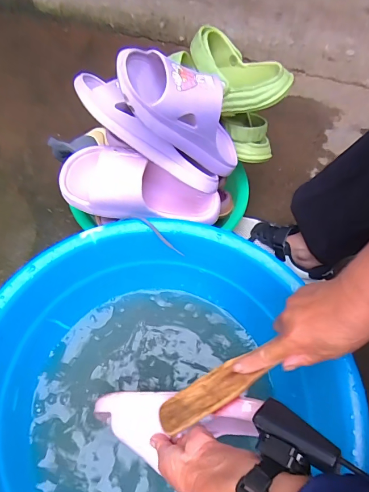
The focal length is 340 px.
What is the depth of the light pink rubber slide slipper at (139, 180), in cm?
53.7
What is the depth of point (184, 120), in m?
0.417
